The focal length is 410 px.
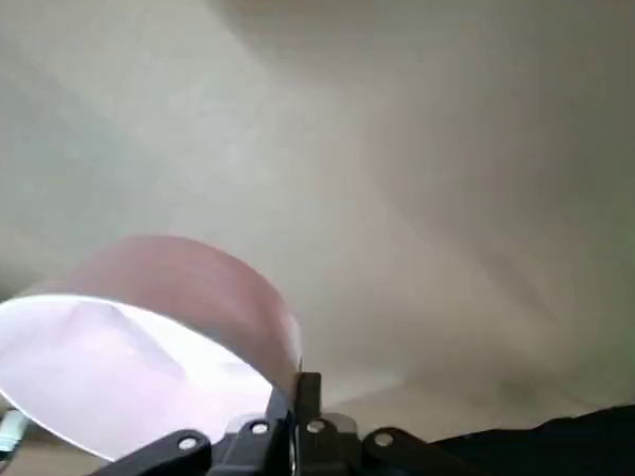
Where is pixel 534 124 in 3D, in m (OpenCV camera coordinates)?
(0.140, -0.073, 0.264)

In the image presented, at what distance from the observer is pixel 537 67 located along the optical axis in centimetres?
23.6

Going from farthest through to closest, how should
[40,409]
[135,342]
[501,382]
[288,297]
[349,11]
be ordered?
[501,382] → [288,297] → [349,11] → [135,342] → [40,409]

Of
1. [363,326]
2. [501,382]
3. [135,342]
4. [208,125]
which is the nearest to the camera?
[135,342]

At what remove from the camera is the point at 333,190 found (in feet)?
1.015

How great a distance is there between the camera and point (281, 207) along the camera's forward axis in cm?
32.3

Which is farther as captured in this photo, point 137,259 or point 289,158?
point 289,158

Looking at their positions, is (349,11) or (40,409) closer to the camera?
(40,409)

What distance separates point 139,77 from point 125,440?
0.643ft

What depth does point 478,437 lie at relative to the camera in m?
0.747

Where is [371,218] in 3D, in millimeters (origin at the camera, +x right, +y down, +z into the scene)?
(44, -16, 331)

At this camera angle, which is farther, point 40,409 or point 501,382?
point 501,382

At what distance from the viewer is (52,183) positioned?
0.308 metres

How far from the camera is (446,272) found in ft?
1.256

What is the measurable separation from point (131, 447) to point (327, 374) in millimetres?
398

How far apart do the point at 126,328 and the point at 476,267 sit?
0.981ft

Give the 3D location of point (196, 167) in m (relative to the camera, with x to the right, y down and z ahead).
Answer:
(-0.085, -0.050, 0.295)

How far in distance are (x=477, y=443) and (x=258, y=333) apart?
772 millimetres

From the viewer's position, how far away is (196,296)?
123mm

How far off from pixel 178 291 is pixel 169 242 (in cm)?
2.5

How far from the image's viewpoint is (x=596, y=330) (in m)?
0.459

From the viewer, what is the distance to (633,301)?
416 mm

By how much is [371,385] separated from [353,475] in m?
0.517
